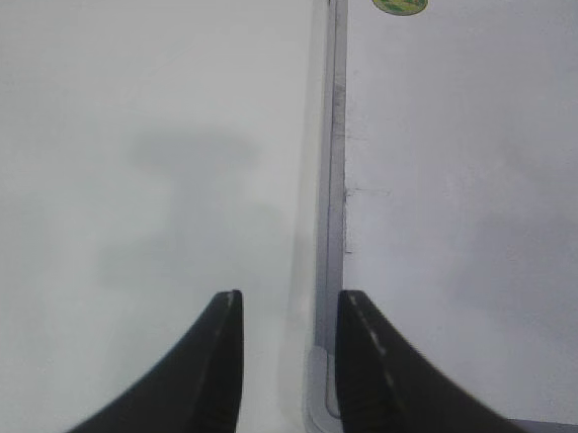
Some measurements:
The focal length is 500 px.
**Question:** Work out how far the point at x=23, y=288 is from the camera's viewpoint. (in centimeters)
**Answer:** It's 30.9 centimeters away.

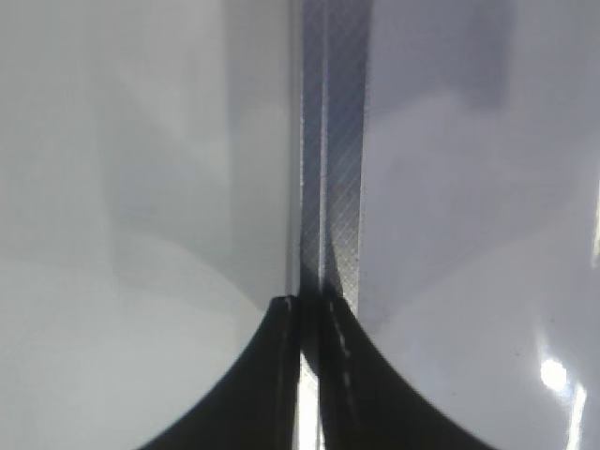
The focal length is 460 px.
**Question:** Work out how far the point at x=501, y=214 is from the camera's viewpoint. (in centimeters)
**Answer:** It's 12.2 centimeters away.

